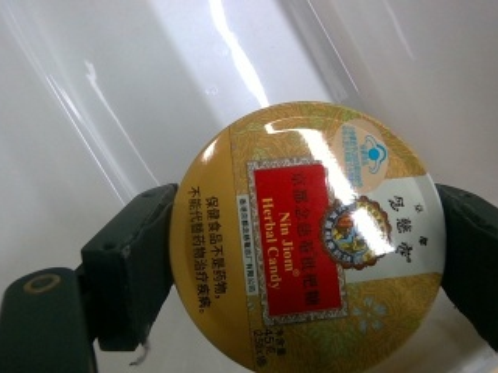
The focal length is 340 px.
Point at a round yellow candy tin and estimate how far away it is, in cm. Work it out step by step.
Location: (308, 227)
Opposite edges: (171, 237), (444, 237)
Size in the image = 444 - 171 = 273 px
Physical size ~ 6.2 cm
Depth = focal length * physical size / size in the image = 340 * 6.2 / 273 = 7.7 cm
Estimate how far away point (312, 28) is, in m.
0.196
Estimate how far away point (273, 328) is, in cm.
7.5
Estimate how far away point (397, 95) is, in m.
0.204
